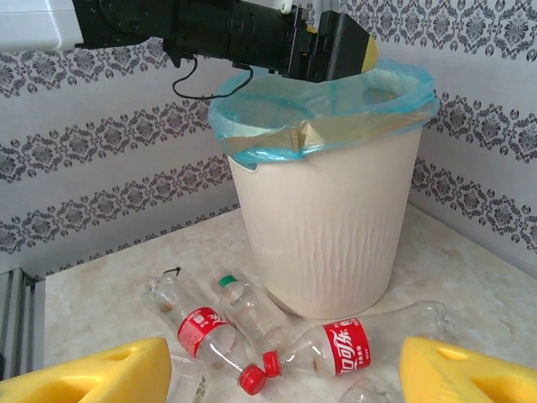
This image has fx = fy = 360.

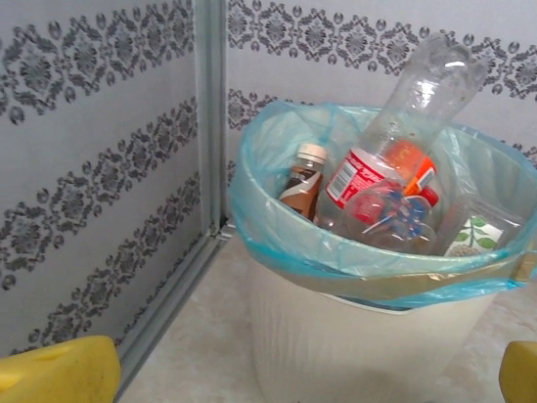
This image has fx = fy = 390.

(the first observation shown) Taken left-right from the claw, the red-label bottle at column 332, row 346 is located 58 millimetres right.
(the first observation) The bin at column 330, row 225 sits 308 millimetres from the gripper's fingertips.
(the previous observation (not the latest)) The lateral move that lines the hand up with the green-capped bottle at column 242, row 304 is 56 millimetres left.
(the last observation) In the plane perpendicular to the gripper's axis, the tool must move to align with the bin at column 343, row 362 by 28 millimetres right and 177 millimetres down.
